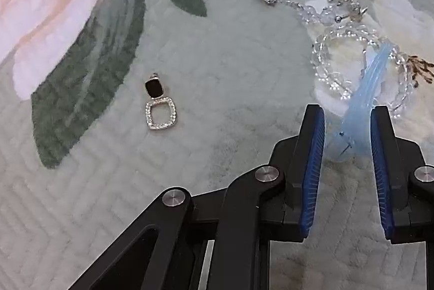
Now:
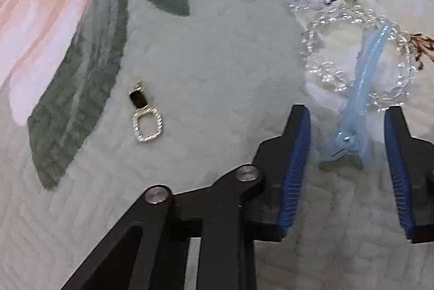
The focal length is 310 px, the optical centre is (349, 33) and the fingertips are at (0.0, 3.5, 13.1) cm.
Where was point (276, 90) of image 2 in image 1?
[287, 93]
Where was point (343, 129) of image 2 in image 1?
[349, 132]
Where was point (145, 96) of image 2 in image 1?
[162, 86]
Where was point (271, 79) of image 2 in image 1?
[282, 83]
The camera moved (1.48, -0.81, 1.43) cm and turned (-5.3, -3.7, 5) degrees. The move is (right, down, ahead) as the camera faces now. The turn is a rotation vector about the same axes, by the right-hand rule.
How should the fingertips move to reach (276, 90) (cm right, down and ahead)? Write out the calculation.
Match in image 1: (287, 93)
Lens distortion: small
With the camera's turn undone = (287, 93) rotated by (5.3, 3.7, -5) degrees = (312, 67)
Parallax in x = 312 - 276 = 36 px
Pixels from centre = 312 - 349 = -37 px
Depth = (focal length × move right - pixels from centre × move ahead) / parallax = (310 × 1.48 - (-37) × 1.43) / 36 = (458.8 - (-52.91)) / 36 = 511.71 / 36 = 14.2 cm
Right of the camera ≈ -3.5 cm
Down from the camera ≈ 2.7 cm
Offset = (right, down, depth) - fingertips = (-3.5, 2.7, 14.2) - (0.0, 3.5, 13.1) = (-3.5, -0.8, 1.1) cm
Between the fingers? maybe
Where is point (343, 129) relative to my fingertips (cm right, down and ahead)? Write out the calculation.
Match in image 1: (349, 132)
Lens distortion: small
With the camera's turn undone = (349, 132) rotated by (5.3, 3.7, -5) degrees = (376, 100)
Parallax in x = 376 - 343 = 33 px
Pixels from centre = 376 - 349 = 27 px
Depth = (focal length × move right - pixels from centre × move ahead) / parallax = (310 × 1.48 - 27 × 1.43) / 33 = (458.8 - 38.61) / 33 = 420.19 / 33 = 12.7 cm
Right of the camera ≈ -0.3 cm
Down from the camera ≈ 4.1 cm
Offset = (right, down, depth) - fingertips = (-0.3, 4.1, 12.7) - (0.0, 3.5, 13.1) = (-0.3, 0.6, -0.4) cm
Between the fingers? yes
